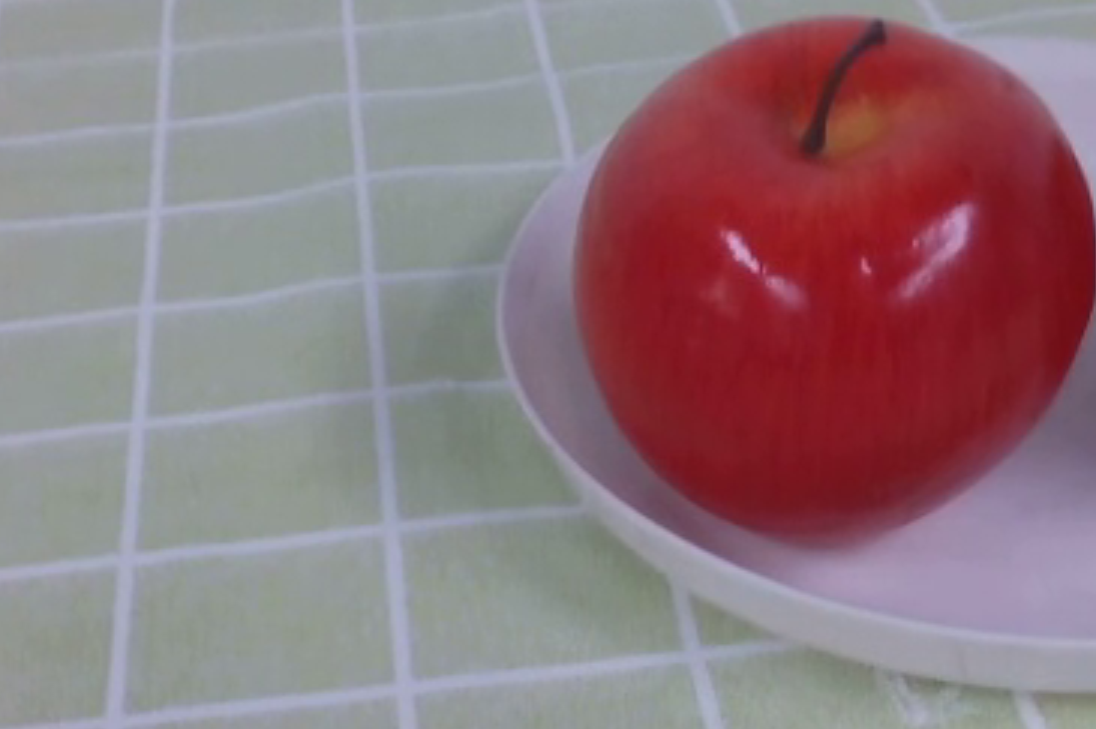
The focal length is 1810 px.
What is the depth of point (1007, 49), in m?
0.395
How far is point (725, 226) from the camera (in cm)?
26.8
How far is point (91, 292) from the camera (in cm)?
39.6
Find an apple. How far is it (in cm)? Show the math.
Position in the image: (833, 262)
Edges: (642, 459), (1020, 81)
Apparent size = √((1020 − 642)² + (459 − 81)²) = 535 px
Physical size ≈ 8.2 cm
Depth = focal length × physical size ÷ apparent size = 1810 × 8.2 ÷ 535 = 27.7 cm
